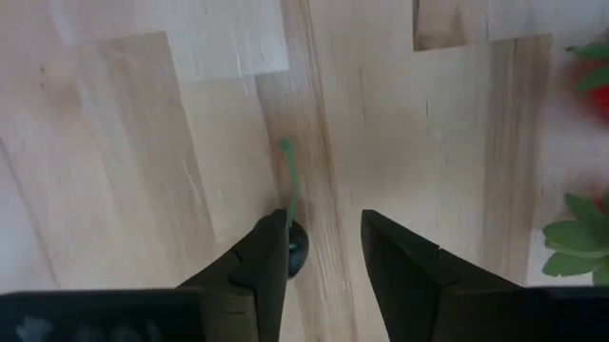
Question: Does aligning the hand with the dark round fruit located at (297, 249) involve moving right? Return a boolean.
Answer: False

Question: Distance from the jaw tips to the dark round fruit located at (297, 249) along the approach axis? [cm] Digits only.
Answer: 1.1

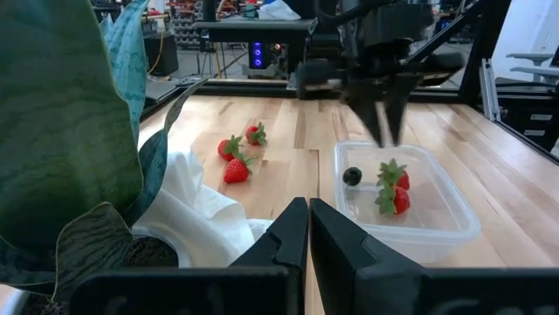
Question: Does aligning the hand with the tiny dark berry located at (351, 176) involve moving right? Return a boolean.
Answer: True

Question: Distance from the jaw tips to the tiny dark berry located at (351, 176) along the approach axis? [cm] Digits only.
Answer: 26.5

